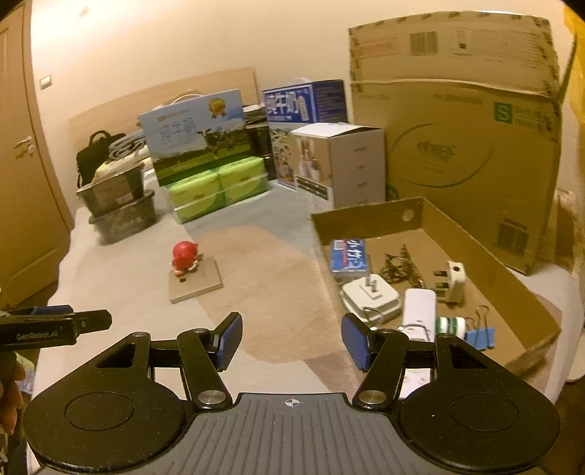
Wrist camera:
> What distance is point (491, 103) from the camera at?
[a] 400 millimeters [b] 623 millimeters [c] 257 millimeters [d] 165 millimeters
c
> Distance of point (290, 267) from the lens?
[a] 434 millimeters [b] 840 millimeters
a
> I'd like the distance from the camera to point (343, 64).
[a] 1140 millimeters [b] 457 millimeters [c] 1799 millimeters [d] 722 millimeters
a
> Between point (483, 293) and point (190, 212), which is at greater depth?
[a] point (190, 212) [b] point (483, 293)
a
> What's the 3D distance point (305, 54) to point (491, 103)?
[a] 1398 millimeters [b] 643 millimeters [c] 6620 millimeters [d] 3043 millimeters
a
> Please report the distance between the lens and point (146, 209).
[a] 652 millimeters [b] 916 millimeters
a
